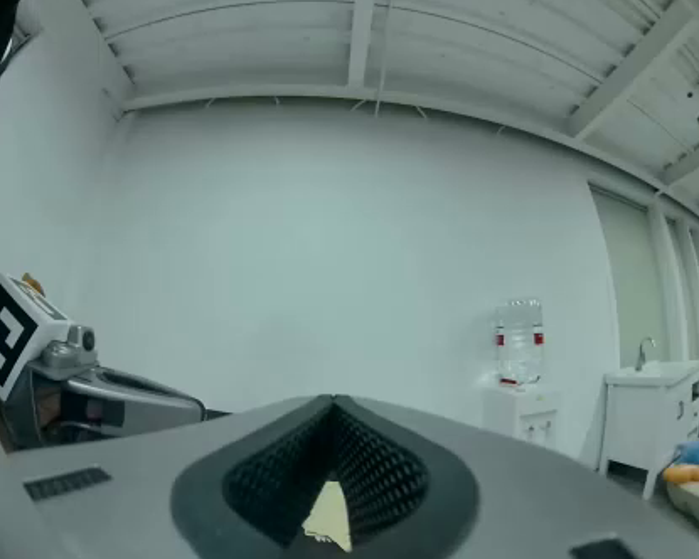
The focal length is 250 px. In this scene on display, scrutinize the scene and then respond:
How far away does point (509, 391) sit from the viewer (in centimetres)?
110.7

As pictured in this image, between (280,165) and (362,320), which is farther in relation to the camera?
(280,165)

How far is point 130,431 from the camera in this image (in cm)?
11.5

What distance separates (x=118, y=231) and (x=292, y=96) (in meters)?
1.616

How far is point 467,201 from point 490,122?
98.6 cm

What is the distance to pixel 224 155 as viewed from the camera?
1503 millimetres

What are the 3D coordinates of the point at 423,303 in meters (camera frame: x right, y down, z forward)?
(0.410, 0.136, 1.371)

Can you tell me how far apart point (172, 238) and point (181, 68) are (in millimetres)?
1403

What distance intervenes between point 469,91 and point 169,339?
106.20 inches

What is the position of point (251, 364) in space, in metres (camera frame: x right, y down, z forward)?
(-0.493, 0.436, 1.202)

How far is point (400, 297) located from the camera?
1.369 meters

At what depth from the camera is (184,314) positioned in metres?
1.227

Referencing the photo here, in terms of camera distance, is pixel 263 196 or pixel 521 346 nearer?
pixel 521 346

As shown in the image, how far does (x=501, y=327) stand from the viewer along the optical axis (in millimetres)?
1252

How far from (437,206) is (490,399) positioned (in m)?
1.188

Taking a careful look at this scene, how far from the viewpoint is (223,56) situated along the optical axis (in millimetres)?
1344

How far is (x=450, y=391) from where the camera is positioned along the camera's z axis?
4.153 feet

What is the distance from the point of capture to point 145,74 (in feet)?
4.392

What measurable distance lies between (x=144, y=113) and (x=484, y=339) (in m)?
3.120

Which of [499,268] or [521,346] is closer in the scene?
[521,346]

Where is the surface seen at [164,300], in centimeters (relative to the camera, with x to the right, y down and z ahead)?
(-104.4, 12.5, 123.1)
